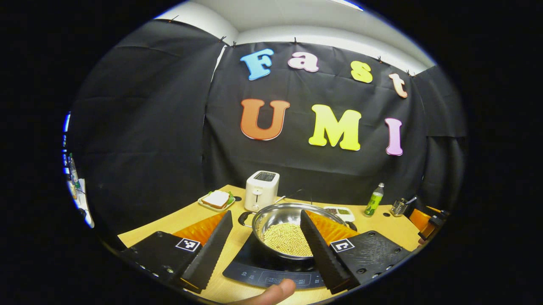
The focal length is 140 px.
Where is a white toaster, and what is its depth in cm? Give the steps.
Position in the image: (263, 181)
Endpoints: (245, 189), (276, 193)
Size in the image = √((276 - 245)² + (193 - 189)²) = 31 px
Real size ≈ 12.8 cm
Distance = focal length · real size / size in the image = 140 · 12.8 / 31 = 57.8 cm
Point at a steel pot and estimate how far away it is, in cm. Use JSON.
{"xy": [280, 213], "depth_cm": 38.6}
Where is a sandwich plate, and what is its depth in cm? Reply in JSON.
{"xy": [230, 198], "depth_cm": 56.6}
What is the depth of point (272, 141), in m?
0.811
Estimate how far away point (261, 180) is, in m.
0.540
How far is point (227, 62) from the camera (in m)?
0.788
